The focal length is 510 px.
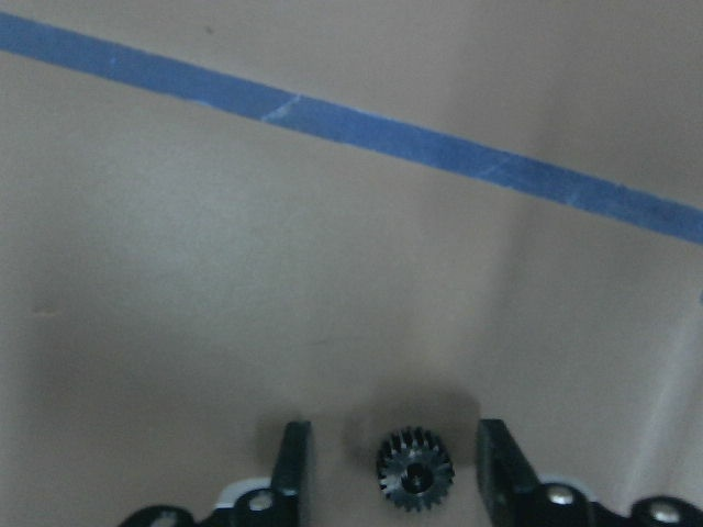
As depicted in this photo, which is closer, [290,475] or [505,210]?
[290,475]

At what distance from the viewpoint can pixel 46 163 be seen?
144 mm

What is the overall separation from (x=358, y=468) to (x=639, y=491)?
3.52 inches

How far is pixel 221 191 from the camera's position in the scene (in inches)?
5.77

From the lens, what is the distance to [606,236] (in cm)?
15.1

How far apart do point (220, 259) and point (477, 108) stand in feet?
0.282

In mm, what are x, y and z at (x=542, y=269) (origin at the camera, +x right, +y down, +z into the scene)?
(56, 1, 152)

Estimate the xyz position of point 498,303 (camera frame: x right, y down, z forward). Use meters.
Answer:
(0.043, 0.011, 0.152)

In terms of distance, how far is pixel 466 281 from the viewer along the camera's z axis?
0.151m

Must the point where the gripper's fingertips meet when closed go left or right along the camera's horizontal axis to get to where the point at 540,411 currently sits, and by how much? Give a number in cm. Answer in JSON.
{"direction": "right", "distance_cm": 4.5}

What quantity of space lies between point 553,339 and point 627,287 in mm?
27

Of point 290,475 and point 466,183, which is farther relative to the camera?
point 466,183

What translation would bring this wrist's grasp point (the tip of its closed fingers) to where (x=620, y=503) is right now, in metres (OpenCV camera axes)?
(0.072, 0.018, 0.000)

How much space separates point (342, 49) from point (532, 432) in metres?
0.127

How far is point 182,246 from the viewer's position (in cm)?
14.8

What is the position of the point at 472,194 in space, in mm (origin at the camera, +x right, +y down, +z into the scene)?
(35, -21, 149)

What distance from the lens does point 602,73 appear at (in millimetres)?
146

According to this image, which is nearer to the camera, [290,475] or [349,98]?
[290,475]

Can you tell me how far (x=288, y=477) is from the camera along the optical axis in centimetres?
12.3

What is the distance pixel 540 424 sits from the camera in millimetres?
157

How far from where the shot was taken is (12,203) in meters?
0.145

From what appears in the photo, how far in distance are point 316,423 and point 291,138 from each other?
0.278ft

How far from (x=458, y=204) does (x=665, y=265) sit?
65mm

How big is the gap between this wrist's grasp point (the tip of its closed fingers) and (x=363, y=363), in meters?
0.030
